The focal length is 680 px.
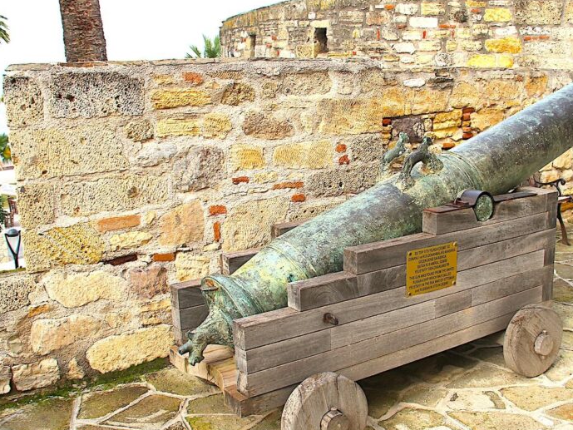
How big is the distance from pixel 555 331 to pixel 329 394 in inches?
57.9

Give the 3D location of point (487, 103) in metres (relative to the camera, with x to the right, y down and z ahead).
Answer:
(1.57, -0.87, 5.27)

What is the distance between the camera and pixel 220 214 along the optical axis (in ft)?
13.0

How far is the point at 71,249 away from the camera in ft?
11.8

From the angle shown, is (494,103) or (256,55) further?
(256,55)

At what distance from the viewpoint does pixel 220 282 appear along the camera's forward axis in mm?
2815

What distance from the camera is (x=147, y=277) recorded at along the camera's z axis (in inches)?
150

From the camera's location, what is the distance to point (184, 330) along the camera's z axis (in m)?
3.32

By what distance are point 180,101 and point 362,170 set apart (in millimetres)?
1318

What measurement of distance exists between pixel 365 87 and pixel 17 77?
204cm

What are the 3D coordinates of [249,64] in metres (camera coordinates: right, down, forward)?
(-0.21, -0.84, 3.90)

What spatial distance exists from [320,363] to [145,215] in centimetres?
144

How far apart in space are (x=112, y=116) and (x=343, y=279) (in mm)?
1571

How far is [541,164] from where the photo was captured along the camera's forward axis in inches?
140

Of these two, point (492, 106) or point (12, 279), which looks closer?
point (12, 279)

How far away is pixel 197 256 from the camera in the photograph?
3938mm

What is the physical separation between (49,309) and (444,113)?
9.76ft

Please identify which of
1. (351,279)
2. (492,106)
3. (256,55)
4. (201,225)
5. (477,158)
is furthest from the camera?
(256,55)

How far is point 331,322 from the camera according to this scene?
2.78m

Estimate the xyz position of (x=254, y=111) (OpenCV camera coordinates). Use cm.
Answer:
(-18, -59, 395)

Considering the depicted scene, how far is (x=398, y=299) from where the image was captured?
9.75ft

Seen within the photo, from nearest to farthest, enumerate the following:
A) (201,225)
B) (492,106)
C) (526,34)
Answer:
1. (201,225)
2. (492,106)
3. (526,34)
